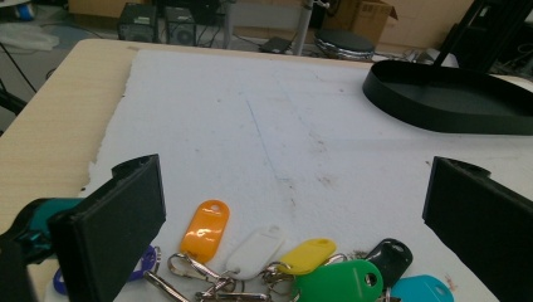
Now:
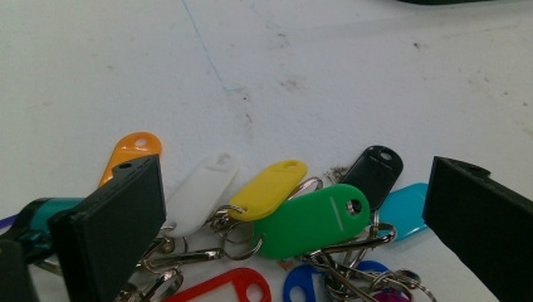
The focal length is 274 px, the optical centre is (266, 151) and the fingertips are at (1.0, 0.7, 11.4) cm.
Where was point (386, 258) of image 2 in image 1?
out of view
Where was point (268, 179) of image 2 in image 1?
[307, 249]
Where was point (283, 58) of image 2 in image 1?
[321, 160]
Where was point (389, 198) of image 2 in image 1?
[400, 282]
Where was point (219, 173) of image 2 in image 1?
[270, 238]
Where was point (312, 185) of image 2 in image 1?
[339, 259]
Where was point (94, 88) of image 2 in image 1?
[186, 164]
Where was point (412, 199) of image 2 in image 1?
[420, 287]
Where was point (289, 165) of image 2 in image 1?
[322, 242]
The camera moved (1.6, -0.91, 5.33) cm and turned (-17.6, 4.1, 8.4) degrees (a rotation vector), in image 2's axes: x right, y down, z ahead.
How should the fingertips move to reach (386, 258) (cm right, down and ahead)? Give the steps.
Same point in image 1: out of view, so can't triangulate
Depth ≈ 12.2 cm
Right of the camera = (x - centre x) * depth / focal length = (386 - 266) * 12.2 / 274 = 5.3 cm
Down from the camera = (y - centre y) * depth / focal length = (258 - 151) * 12.2 / 274 = 4.8 cm
Offset = (right, down, depth) - fingertips = (5.3, 4.8, 12.2) - (1.0, 0.7, 11.4) = (4.3, 4.1, 0.8) cm
Is that point where the fingertips would close? no
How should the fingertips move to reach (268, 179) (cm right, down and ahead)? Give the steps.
Same point in image 1: (307, 249)
Lens distortion: small
Corrected for the turn = (307, 249) rotated by (17.6, -4.1, -8.4) degrees = (292, 156)
Disparity in x = 292 - 268 = 24 px
Pixels from centre = 292 - 266 = 26 px
Depth = (focal length * move right - pixels from centre * move ahead) / disparity = (274 * 1.6 - 26 * 5.33) / 24 = (438.4 - 138.58) / 24 = 299.82 / 24 = 12.5 cm
Right of the camera = (x - centre x) * depth / focal length = (268 - 266) * 12.5 / 274 = 0.1 cm
Down from the camera = (y - centre y) * depth / focal length = (179 - 151) * 12.5 / 274 = 1.3 cm
Offset = (right, down, depth) - fingertips = (0.1, 1.3, 12.5) - (1.0, 0.7, 11.4) = (-0.9, 0.6, 1.1) cm
Is that point where the fingertips would close? maybe
